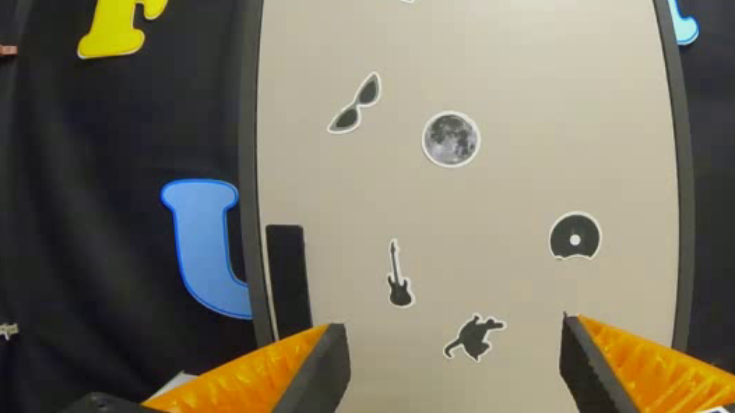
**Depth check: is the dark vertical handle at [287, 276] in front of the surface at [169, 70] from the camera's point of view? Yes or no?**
yes

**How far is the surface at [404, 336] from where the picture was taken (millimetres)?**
310

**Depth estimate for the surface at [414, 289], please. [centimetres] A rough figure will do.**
31

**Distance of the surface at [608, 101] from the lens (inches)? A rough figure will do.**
11

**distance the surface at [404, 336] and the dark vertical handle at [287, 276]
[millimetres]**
93

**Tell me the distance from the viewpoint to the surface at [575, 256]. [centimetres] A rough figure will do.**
29

